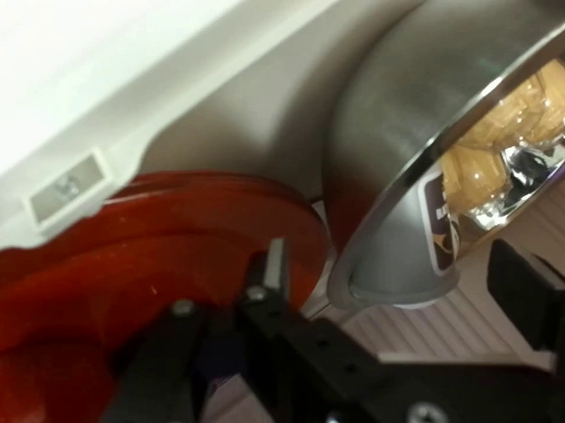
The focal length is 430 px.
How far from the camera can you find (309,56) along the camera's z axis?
0.167m

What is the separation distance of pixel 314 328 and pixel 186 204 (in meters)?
0.084

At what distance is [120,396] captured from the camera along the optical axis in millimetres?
86

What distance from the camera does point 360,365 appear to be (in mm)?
86

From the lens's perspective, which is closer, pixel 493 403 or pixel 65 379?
pixel 493 403

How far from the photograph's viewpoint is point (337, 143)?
0.169 m

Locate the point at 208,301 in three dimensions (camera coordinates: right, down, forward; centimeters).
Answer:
(-4.2, 5.1, 24.6)

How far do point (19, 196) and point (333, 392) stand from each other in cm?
8.2

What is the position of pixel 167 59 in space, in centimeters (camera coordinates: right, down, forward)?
(-2.6, -3.4, 9.9)

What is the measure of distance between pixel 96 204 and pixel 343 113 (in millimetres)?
103

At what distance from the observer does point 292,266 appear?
9.61 inches

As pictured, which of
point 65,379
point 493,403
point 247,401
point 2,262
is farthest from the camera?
point 247,401

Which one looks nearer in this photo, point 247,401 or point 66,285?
point 66,285

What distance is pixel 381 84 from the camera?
6.07 inches

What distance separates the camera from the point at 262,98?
170 millimetres

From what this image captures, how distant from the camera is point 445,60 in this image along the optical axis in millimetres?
133

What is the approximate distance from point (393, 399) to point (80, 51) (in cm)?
10.3

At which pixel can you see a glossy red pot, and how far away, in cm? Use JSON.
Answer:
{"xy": [183, 229], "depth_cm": 18.5}
